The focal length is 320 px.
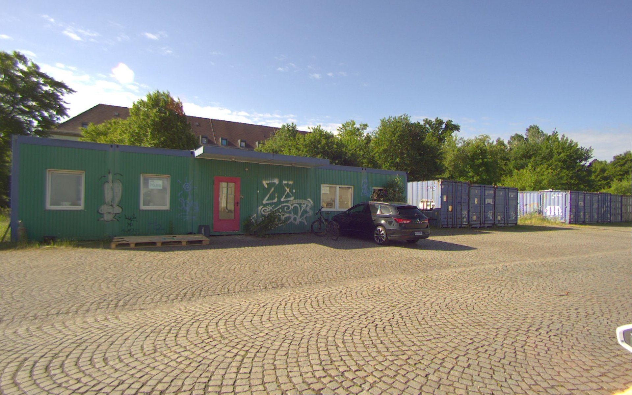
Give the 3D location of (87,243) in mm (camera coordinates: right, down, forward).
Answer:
(-6594, 1206, 9259)

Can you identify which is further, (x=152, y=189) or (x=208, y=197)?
(x=152, y=189)

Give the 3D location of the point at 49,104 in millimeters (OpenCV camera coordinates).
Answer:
(-24226, -8266, 29212)

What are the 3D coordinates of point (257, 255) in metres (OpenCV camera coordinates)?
(-1.57, 1.40, 8.43)

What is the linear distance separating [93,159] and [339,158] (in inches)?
1066

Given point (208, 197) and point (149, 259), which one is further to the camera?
point (208, 197)

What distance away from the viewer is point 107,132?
1682 inches

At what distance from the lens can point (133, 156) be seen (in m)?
10.7

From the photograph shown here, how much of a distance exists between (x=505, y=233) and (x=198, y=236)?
13.9 m

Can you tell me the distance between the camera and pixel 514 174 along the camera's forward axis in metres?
37.8

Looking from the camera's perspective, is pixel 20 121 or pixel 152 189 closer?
pixel 152 189

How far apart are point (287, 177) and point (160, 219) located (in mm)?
5094

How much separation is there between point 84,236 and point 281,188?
6873 millimetres

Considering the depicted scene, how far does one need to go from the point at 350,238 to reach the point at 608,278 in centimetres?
736

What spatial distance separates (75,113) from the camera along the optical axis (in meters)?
59.5

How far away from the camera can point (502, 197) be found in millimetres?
21291

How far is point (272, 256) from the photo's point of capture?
834 centimetres

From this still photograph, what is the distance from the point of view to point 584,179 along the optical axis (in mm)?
65389

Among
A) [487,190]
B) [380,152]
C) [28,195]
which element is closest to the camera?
[28,195]

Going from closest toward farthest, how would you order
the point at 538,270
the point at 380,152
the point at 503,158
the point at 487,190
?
1. the point at 538,270
2. the point at 487,190
3. the point at 380,152
4. the point at 503,158

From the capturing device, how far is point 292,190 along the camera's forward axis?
13.9 metres

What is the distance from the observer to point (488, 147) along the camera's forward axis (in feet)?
183

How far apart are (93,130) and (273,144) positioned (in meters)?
26.5
